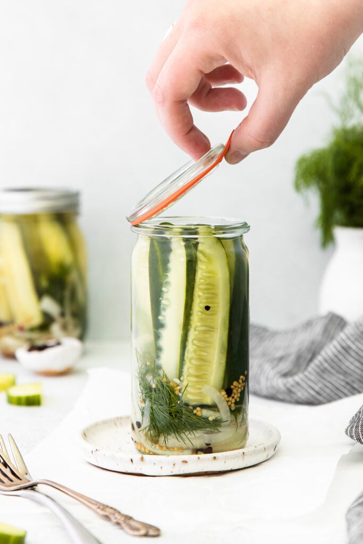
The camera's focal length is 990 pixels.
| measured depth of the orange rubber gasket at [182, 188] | 53.2 centimeters |
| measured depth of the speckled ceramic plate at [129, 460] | 54.1 centimeters |
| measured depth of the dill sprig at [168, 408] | 53.8 centimeters |
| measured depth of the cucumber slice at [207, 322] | 53.7 centimeters |
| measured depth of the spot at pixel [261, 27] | 51.0 centimeters |
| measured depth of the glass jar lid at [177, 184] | 53.7 centimeters |
